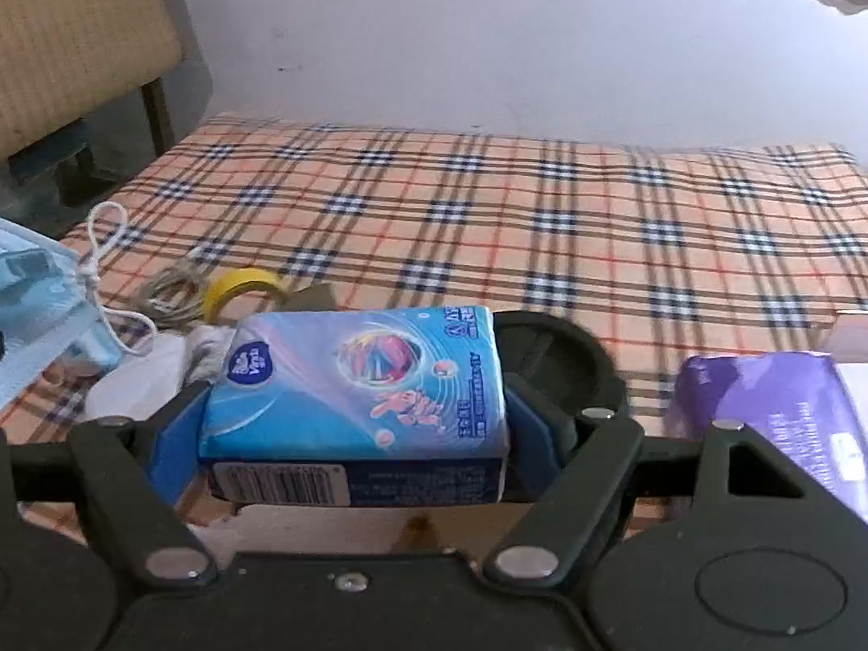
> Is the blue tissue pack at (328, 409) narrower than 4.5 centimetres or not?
No
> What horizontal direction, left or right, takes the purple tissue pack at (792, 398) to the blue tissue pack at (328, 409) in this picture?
Left
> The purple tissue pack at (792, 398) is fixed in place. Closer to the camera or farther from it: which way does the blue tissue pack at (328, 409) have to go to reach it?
Farther
